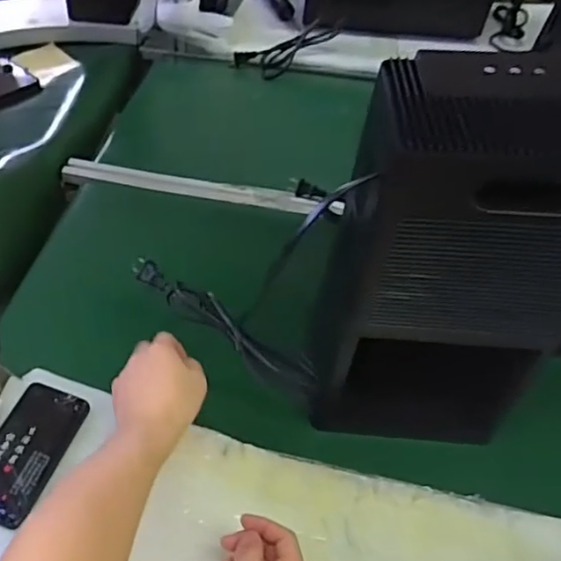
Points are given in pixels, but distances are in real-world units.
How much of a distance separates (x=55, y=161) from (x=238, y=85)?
18.01 inches

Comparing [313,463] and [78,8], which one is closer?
[313,463]

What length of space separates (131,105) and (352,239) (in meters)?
0.857

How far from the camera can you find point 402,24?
143.8 cm

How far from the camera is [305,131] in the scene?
3.927 feet

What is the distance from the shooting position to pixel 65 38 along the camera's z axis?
1.283 metres

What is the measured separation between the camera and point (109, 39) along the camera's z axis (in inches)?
50.76

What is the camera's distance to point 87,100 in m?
1.173

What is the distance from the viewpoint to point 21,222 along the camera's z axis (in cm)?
88.2

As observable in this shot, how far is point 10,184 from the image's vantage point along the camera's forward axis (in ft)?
2.833

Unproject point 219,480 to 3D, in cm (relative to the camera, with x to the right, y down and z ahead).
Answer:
(-6.3, 20.3, 58.8)

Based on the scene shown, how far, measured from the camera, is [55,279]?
0.762m

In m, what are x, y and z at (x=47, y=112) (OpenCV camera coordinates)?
(-0.448, -0.319, 1.127)

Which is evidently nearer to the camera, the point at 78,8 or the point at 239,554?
the point at 239,554

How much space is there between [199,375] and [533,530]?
34.7 centimetres

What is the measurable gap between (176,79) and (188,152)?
157mm

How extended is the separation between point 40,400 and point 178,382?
0.203 metres

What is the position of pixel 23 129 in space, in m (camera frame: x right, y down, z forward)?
(-0.486, -0.283, 1.101)

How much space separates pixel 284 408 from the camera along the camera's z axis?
686 mm

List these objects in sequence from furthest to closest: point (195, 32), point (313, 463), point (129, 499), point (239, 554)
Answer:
point (195, 32), point (313, 463), point (239, 554), point (129, 499)

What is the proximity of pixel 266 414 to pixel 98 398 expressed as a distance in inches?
7.87

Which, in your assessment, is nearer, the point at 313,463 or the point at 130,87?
the point at 313,463

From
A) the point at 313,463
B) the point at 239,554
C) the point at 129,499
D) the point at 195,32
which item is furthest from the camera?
the point at 195,32
